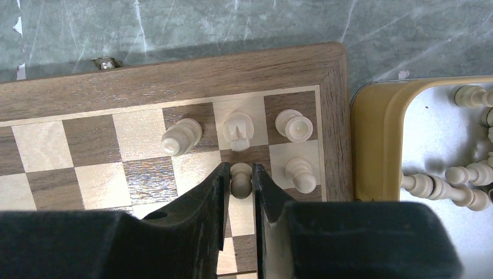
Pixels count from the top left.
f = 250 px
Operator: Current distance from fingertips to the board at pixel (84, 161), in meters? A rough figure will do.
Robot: 0.10 meters.
